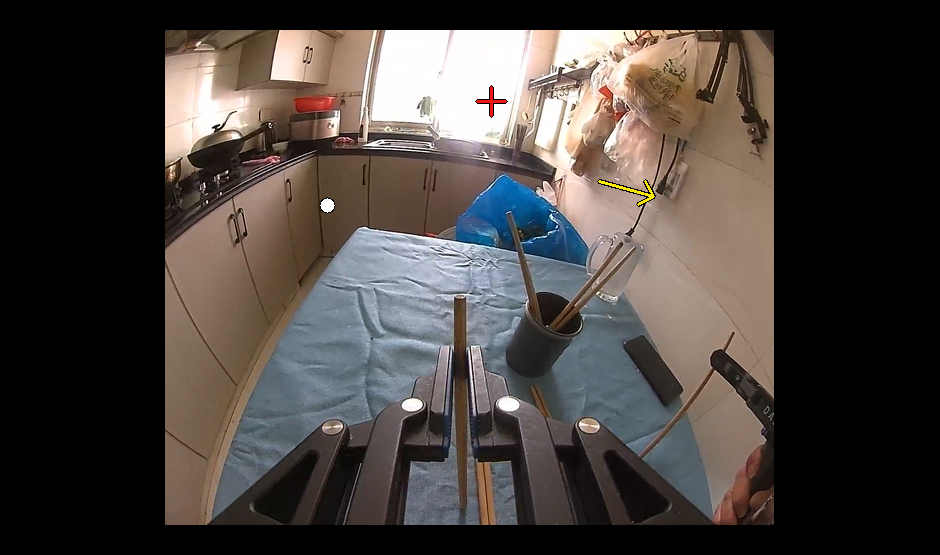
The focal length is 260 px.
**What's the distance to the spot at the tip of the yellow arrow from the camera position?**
Somewhere near 62 centimeters.

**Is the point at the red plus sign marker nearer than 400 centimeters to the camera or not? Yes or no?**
yes

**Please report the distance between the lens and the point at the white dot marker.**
145 centimeters.

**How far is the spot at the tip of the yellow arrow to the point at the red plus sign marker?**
It's about 158 centimeters.

